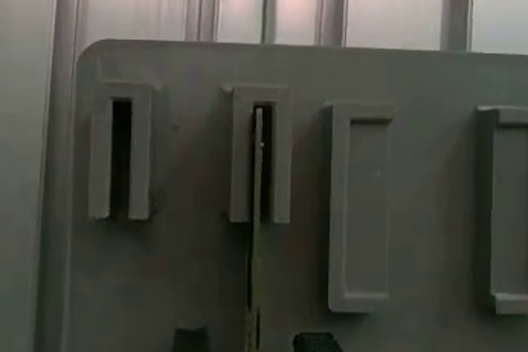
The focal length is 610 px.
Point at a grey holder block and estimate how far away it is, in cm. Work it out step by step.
Location: (515, 136)
Opposite edges: (517, 108), (517, 314)
Size in the image = 314 - 108 = 206 px
Physical size ≈ 5.8 cm
Distance from the camera = focal length * physical size / size in the image = 610 * 5.8 / 206 = 17.2 cm
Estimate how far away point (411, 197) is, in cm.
17.6
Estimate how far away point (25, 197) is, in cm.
18.2
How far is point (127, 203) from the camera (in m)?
0.158
